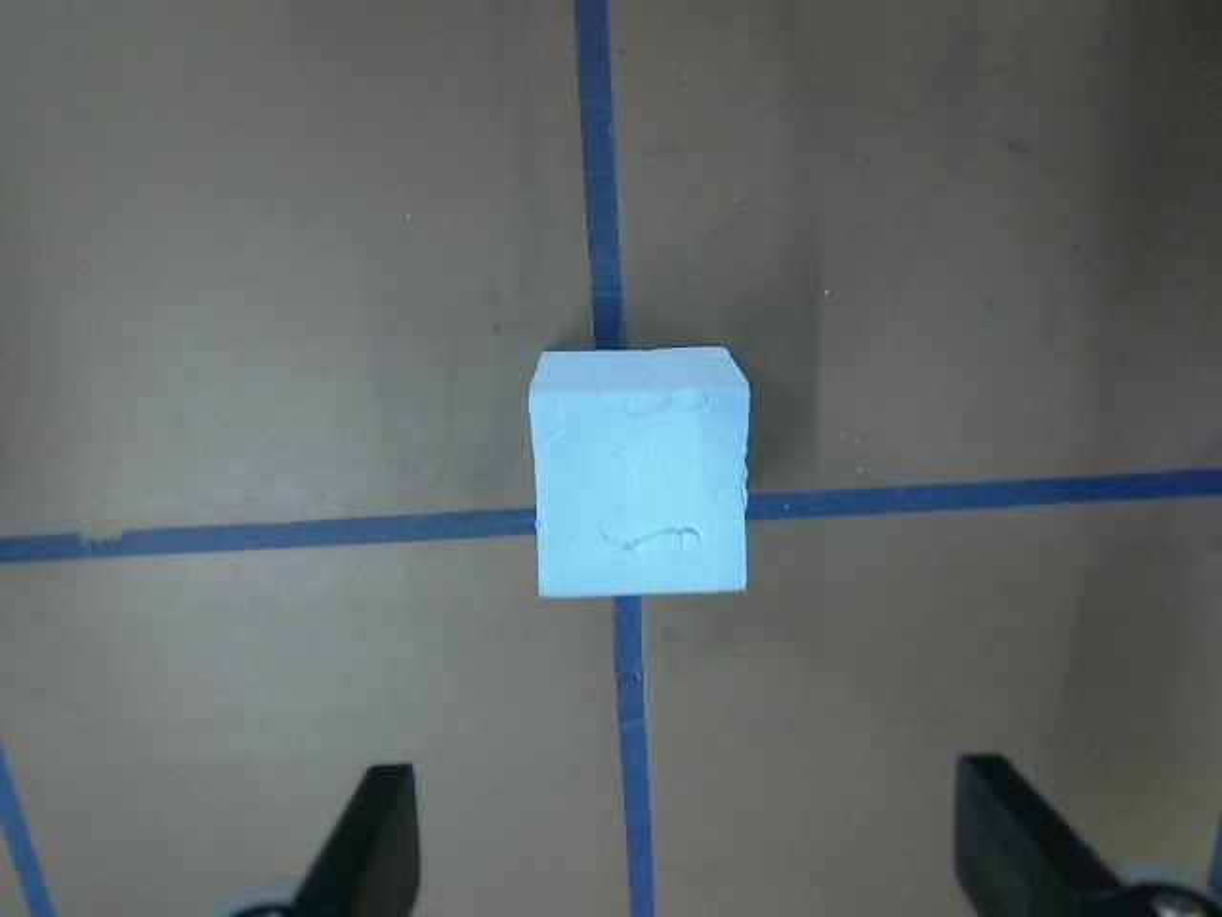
Query: How wide is the block at [638, 430], so I know how far to open the claw? Reply in plain English.
Result: It's about 53 mm across.
Query: Depth to the block at [638, 430], please. Reply in plain English.
Result: Roughly 223 mm from the viewpoint.
